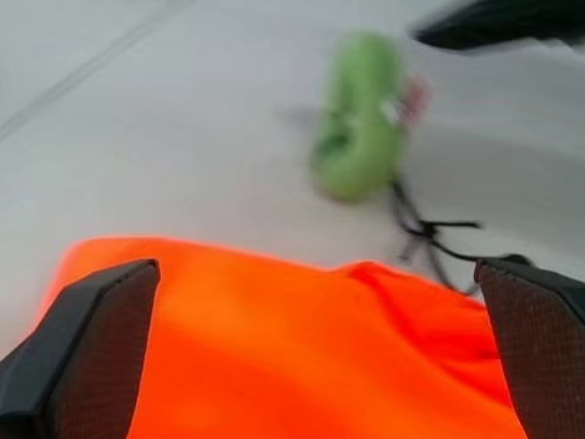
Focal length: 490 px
- pixel (460,399) distance from lens: 17.2 centimetres
- pixel (379,74) z distance from camera: 24.6 centimetres
- farther one between pixel (328,312) and pixel (46,323): Pixel (328,312)
- depth reading for pixel (268,364): 17.2 centimetres
- viewer distance to pixel (125,423): 7.9 centimetres
- pixel (217,333) depth: 17.7 centimetres
